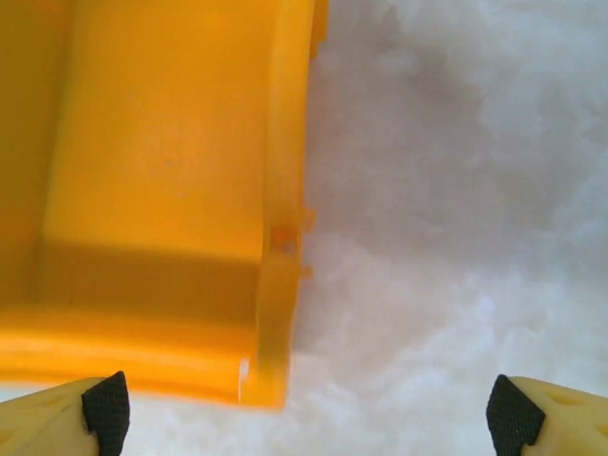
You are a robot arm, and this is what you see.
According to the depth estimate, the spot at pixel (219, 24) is 19.5 centimetres from the camera.
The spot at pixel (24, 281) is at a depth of 17.7 centimetres.
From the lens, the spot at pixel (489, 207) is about 18.8 centimetres away.
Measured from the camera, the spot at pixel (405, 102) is 19.3 centimetres away.
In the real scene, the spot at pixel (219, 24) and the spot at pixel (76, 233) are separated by 10.9 centimetres, point to point.
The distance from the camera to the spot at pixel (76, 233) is 18.5 centimetres.
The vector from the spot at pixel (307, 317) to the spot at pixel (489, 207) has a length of 9.0 centimetres.
